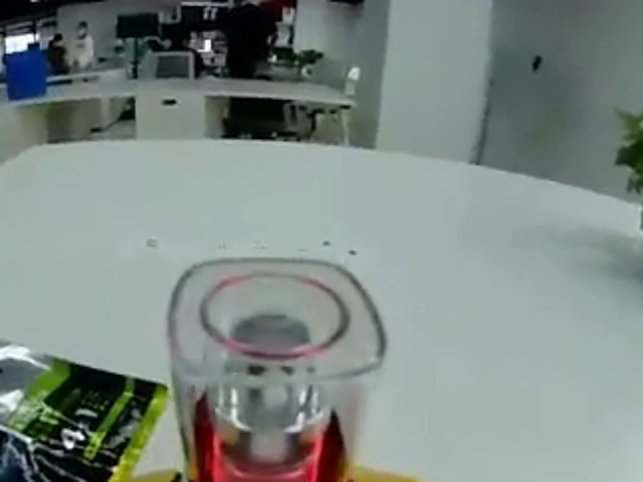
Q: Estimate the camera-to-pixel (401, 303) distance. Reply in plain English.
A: I'd say 0.390 m.
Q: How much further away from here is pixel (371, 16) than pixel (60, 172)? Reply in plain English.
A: Looks like 1.873 m.
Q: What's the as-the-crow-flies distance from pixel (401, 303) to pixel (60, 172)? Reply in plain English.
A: ~0.665 m
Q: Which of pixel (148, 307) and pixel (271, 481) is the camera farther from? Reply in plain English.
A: Probably pixel (148, 307).
